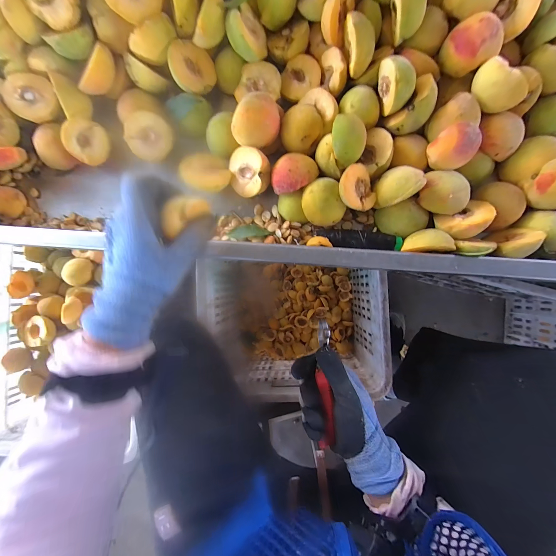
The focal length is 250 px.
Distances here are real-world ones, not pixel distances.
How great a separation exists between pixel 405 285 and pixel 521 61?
0.549 meters

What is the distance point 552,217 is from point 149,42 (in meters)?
0.539

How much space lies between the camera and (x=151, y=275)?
0.683 feet

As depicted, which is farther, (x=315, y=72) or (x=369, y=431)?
(x=315, y=72)

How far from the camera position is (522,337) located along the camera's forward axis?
67.8cm

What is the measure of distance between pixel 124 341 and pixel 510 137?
0.476m

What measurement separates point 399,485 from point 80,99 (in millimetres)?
603

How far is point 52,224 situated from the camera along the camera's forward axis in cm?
36.2

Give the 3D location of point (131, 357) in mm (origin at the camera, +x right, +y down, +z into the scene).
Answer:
(-127, 69, 214)

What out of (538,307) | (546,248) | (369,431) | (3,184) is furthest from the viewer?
(538,307)

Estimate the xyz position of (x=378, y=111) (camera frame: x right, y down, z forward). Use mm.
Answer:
(126, -209, 309)

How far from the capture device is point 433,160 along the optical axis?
0.970 feet

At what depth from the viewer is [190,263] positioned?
0.745 ft

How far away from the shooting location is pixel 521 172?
0.311 meters

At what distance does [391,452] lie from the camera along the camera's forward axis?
0.857ft

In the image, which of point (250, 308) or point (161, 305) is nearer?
point (161, 305)

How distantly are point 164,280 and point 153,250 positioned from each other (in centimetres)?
2.7

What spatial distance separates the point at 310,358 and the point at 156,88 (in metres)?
0.421

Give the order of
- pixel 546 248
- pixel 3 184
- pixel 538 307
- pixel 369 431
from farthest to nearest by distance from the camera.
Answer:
pixel 538 307 → pixel 3 184 → pixel 546 248 → pixel 369 431

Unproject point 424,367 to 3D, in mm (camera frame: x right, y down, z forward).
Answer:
(275, 167, 461)

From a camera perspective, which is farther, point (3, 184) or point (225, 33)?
point (3, 184)

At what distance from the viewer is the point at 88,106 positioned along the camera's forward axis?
34.7 cm

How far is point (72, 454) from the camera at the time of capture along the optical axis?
0.651ft
